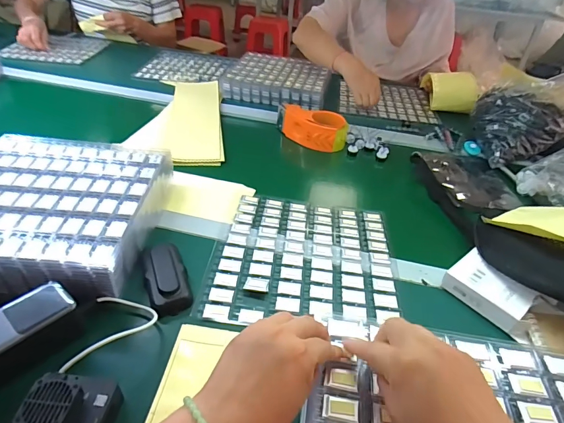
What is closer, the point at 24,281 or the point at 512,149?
the point at 24,281

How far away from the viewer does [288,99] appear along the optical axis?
0.928 meters

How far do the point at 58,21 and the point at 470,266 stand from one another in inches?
93.92

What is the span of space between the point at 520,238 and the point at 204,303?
45.5 cm

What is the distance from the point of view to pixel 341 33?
3.707 feet

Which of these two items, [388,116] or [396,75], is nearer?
[388,116]

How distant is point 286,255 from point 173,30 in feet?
4.574

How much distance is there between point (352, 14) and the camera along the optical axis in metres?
1.103

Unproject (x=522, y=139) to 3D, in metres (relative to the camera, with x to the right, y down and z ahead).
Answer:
(0.505, -0.151, 0.770)

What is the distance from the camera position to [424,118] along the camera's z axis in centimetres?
94.1

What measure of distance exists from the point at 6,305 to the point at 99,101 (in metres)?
1.051

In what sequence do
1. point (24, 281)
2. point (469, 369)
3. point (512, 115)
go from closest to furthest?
point (469, 369) < point (24, 281) < point (512, 115)

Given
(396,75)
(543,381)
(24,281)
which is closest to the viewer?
(543,381)

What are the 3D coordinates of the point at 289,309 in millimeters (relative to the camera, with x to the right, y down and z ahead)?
(10, 124, 464)

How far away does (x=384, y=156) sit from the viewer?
2.573ft

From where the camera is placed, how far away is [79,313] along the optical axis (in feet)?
1.381

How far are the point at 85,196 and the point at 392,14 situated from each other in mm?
1031

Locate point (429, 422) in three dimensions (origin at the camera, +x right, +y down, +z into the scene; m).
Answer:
(0.099, 0.142, 0.246)

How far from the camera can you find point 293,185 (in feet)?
2.585

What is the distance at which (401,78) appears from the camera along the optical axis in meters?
1.212

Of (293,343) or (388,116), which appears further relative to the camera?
(388,116)

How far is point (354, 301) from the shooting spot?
0.479 metres

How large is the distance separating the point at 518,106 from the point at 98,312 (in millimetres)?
841
